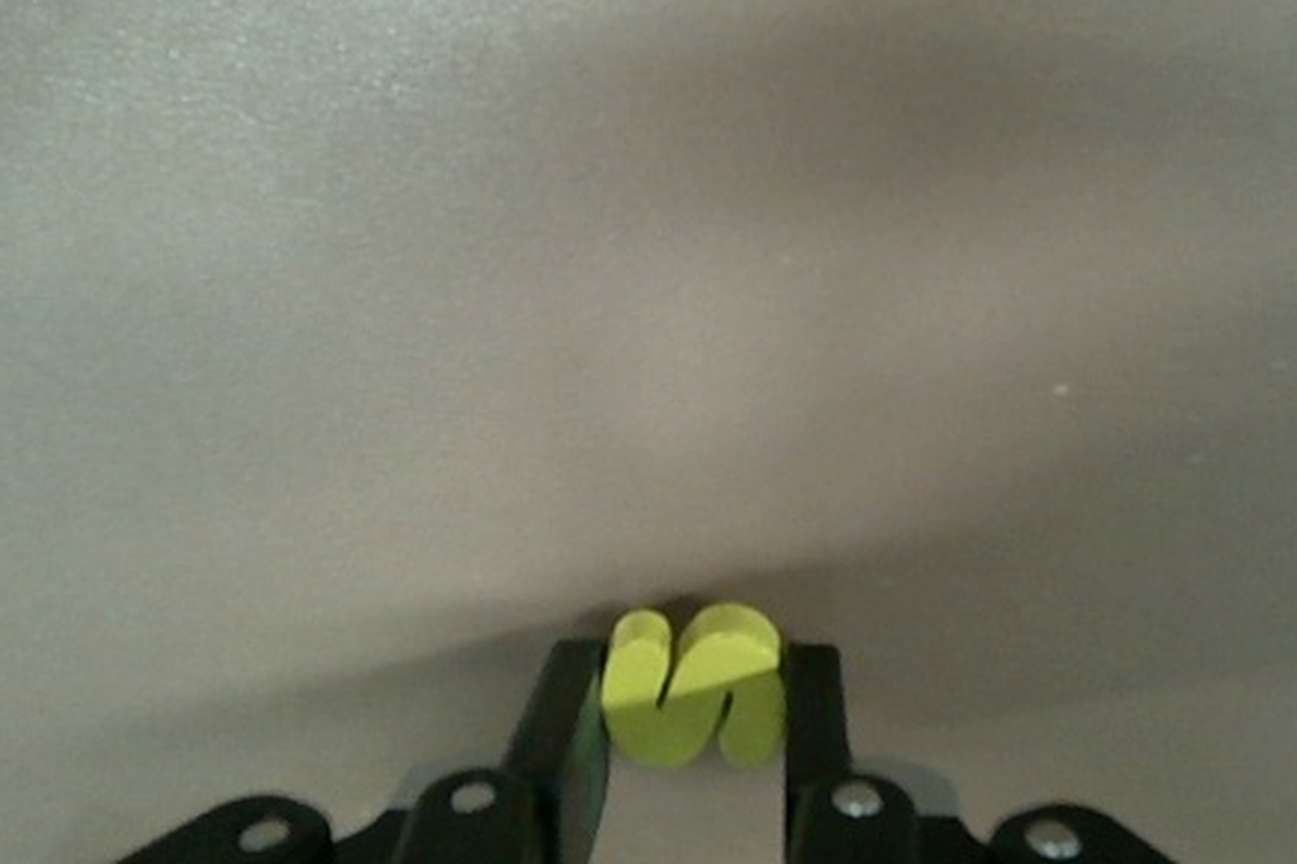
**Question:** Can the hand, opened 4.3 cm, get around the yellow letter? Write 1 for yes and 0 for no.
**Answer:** 1

